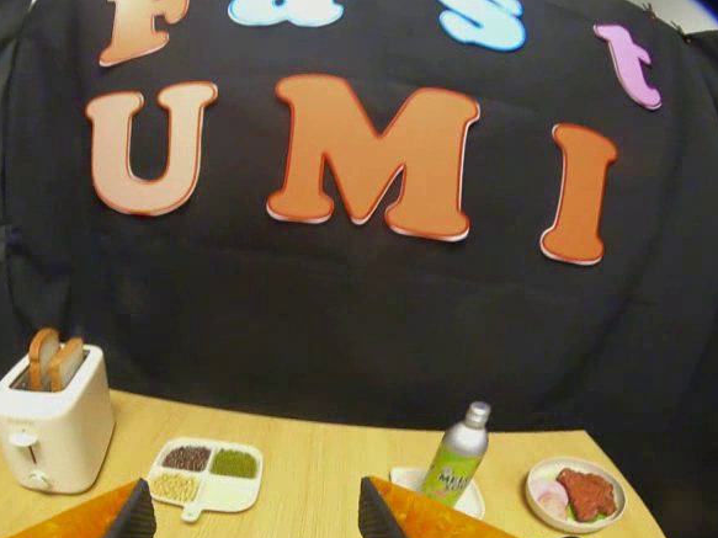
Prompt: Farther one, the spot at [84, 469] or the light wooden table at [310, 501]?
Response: The light wooden table at [310, 501]

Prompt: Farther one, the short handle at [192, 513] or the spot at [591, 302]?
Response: The spot at [591, 302]

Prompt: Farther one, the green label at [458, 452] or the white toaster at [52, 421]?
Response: The green label

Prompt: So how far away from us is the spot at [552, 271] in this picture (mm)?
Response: ~717 mm

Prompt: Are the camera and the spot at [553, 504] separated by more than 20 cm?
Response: Yep

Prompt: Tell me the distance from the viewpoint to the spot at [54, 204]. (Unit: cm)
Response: ~69.0 cm

